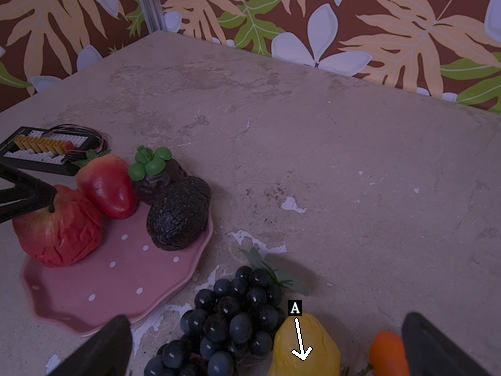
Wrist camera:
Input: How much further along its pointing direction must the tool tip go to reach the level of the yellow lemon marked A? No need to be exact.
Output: 2 in
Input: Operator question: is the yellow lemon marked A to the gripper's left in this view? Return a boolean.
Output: False
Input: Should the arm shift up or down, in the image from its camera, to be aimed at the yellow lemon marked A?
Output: Down
